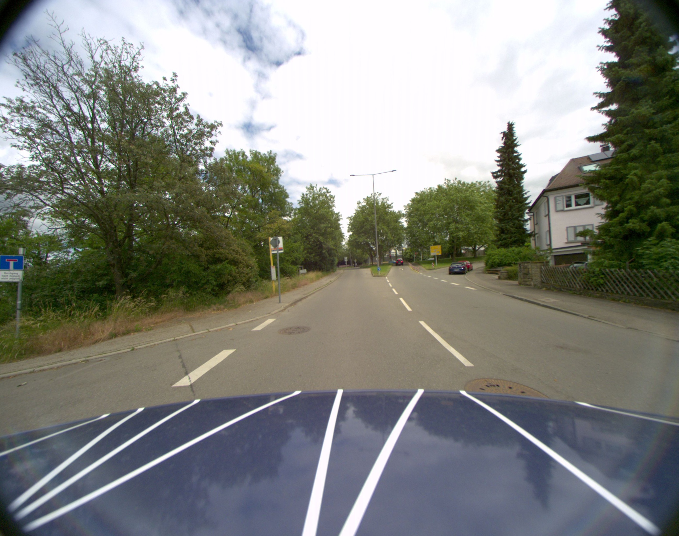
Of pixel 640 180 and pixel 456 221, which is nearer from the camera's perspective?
pixel 640 180

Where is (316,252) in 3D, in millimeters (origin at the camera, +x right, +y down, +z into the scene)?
(-3593, -2697, 35758)

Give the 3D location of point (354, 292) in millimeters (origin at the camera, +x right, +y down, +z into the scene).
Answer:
(837, 1367, 15179)

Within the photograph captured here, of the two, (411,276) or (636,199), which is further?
(411,276)

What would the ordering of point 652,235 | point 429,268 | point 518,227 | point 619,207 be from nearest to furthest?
point 652,235, point 619,207, point 518,227, point 429,268

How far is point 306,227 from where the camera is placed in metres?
33.3

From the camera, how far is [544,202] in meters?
23.6

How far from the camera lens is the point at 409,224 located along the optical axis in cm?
5810

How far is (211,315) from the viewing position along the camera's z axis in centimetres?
900

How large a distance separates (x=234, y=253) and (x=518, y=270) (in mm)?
16067

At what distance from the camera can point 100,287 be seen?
808 cm

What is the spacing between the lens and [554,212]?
21.3 m

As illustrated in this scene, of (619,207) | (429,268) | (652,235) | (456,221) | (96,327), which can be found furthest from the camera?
(456,221)

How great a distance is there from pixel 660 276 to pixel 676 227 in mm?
2248

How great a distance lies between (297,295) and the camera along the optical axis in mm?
14337

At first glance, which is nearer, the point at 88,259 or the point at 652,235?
the point at 652,235

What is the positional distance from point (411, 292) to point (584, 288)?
685cm

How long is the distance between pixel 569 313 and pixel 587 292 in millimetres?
2843

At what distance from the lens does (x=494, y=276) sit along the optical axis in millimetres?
20796

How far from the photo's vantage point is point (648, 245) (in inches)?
288

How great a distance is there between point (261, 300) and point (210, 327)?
191 inches

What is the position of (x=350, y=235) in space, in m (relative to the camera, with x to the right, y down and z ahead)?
(2.93, -10.27, 69.56)

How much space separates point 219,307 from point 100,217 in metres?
4.85
